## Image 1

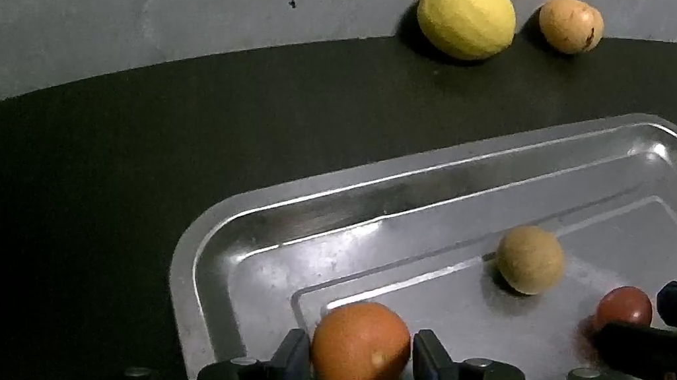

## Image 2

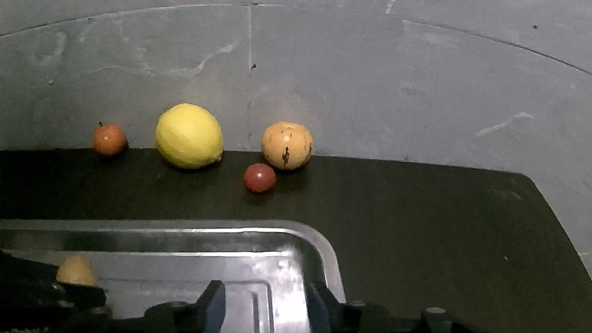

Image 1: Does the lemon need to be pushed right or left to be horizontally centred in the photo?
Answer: left
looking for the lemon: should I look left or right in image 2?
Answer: left
